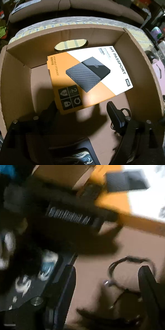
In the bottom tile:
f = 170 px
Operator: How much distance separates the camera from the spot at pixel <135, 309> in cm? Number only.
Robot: 18.5
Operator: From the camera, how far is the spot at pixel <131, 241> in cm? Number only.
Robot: 22.3
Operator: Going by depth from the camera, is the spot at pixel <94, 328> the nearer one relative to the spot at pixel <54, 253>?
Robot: Yes
